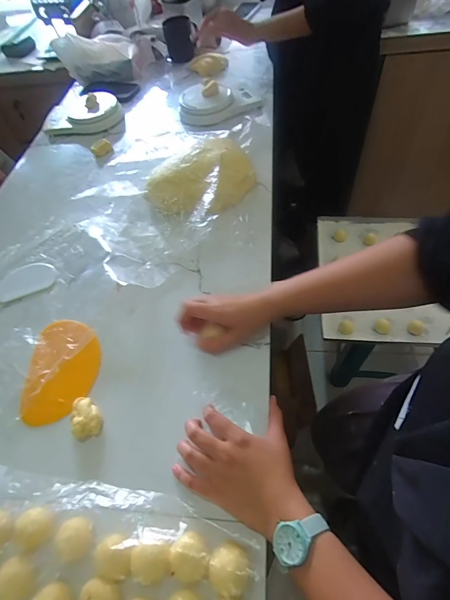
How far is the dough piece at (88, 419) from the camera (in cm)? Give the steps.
Edges: (85, 397), (85, 441)
True size ≈ 5.5 cm
Size in the image = 441 - 397 = 44 px
Focal length ≈ 330 px
Depth = focal length × true size / size in the image = 330 × 5.5 / 44 = 41.2 cm
